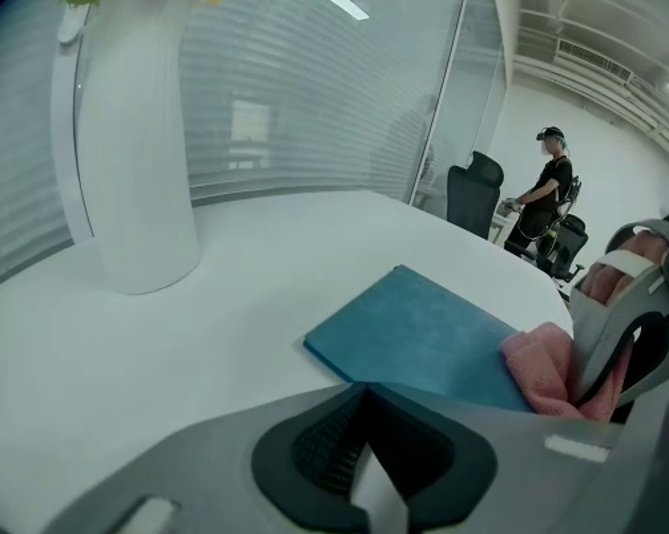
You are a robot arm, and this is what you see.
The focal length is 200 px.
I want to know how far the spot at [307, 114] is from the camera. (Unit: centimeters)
Its depth is about 40.4 centimeters.
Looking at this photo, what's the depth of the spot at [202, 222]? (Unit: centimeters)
I'd say 27.6 centimeters.
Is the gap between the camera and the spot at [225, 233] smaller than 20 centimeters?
no
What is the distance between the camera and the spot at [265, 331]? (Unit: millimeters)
Roughly 142 millimeters.
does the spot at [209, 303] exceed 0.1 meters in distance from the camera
yes
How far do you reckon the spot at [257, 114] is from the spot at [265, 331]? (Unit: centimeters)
They're about 40.3 centimeters apart.
